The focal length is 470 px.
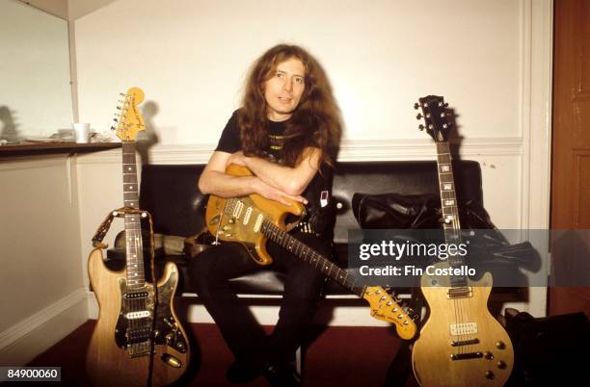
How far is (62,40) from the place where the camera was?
269 cm

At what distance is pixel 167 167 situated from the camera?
2.67 metres

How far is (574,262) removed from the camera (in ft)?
8.01

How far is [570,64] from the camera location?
240cm

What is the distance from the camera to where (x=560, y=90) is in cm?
249

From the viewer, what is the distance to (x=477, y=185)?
2496mm

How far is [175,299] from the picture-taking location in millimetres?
2785

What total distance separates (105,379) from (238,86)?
1.68 meters

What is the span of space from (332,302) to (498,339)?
1134mm

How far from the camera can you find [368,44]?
266cm

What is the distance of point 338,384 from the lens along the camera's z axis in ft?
6.72

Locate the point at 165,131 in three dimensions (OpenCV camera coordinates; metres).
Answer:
(-0.78, -0.37, 2.83)

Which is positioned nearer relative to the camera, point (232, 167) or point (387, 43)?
point (232, 167)

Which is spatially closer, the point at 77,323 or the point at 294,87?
the point at 294,87

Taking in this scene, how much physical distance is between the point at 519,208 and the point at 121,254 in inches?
84.0

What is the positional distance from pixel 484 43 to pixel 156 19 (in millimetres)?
1871

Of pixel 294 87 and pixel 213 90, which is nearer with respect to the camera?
pixel 294 87

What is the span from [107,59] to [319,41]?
126cm

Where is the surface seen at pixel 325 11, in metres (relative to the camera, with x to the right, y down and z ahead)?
(0.17, -1.03, 2.66)

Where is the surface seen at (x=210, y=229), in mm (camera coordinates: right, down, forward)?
(-388, 166, 2170)

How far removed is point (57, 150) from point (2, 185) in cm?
43
